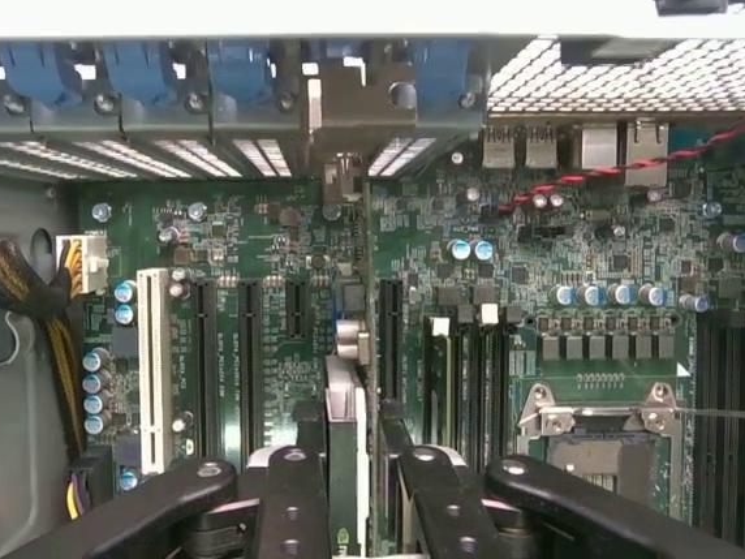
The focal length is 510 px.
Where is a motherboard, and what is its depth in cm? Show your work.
Location: (530, 327)
Opposite edges: (103, 294), (703, 327)
Size in the image = √((703 − 103)² + (327 − 294)²) = 601 px
Real size ≈ 26.8 cm
Distance from the camera = focal length × real size ÷ size in the image = 510 × 26.8 ÷ 601 = 22.7 cm
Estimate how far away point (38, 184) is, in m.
0.202
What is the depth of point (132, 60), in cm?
10.0
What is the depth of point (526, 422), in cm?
22.7
